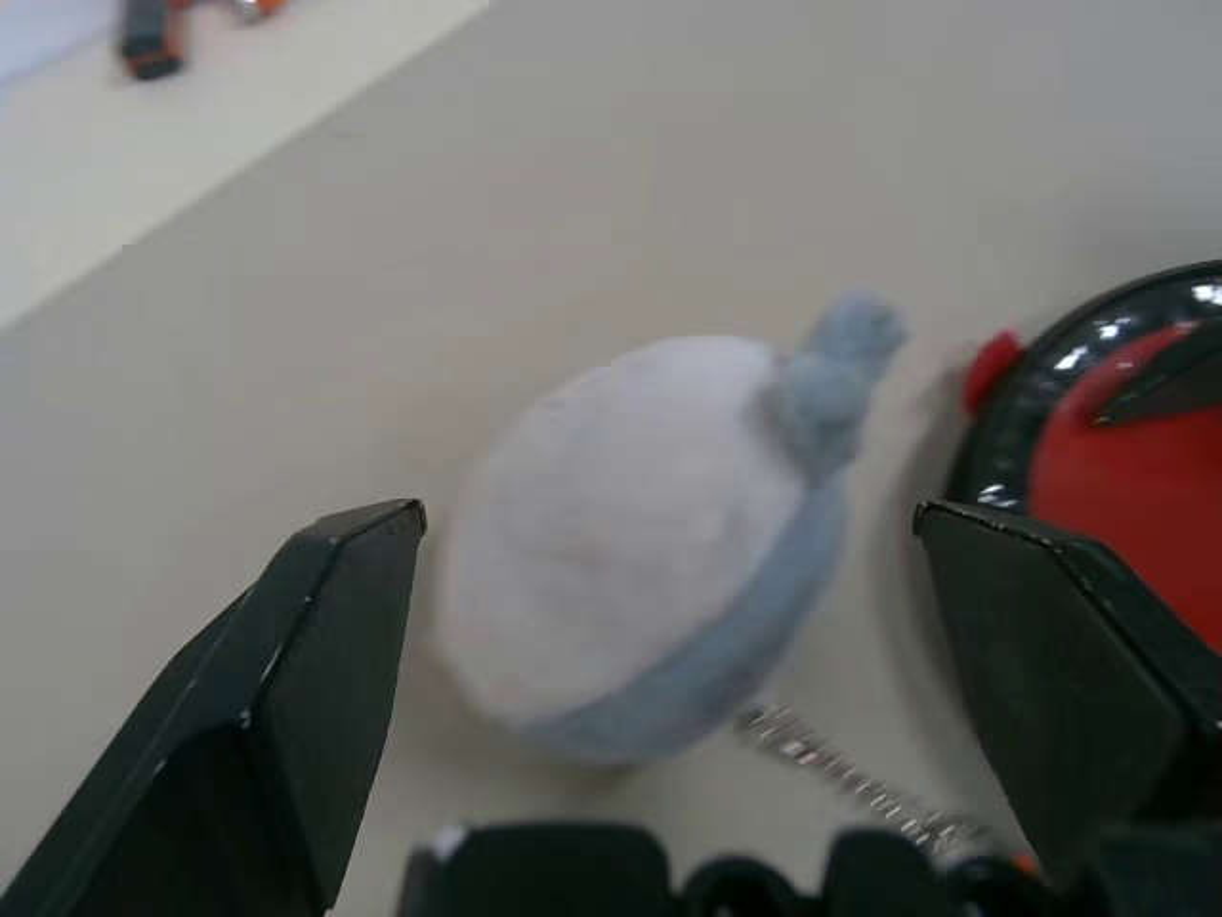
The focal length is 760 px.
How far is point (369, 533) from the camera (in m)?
0.09
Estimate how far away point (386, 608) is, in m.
0.09
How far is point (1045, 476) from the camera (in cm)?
17.9
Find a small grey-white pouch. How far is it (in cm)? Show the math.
Position in the image: (631, 514)
Edge pixels: (521, 732), (766, 344)
Size in the image = √((766 − 521)² + (732 − 344)²) = 459 px
True size ≈ 8.1 cm
Distance from the camera = focal length × true size / size in the image = 760 × 8.1 / 459 = 13.4 cm
